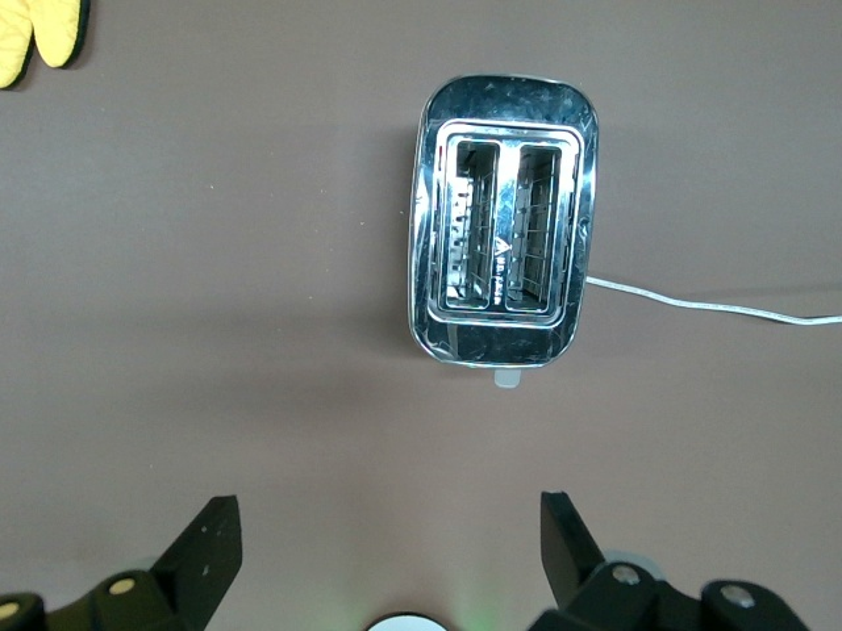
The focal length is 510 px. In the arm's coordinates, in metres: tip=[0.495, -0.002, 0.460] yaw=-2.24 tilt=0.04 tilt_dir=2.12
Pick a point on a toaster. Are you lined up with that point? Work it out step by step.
Toaster: pixel (504, 257)
Going straight down, the gripper lands at: (413, 334)
Offset right in the image ≈ 0.078 m
Offset up in the image ≈ 0.067 m
Image right, in the arm's axes = (cos(yaw), sin(yaw)) = (cos(-2.24), sin(-2.24)) = (-0.620, -0.784)
Image up, in the arm's axes = (-sin(yaw), cos(yaw)) = (0.784, -0.620)
Move = offset right × image right + offset up × image up = 0.078 × (-0.620, -0.784) + 0.067 × (0.784, -0.620) = (0.004, -0.103) m
New position = tip + move = (0.495, -0.002) + (0.004, -0.103) = (0.499, -0.105) m
Length of the move = √(0.004² + (-0.103)²) = 0.103 m
Lined up (within 0.02 m)? 0.103 ≥ 0.02, so no
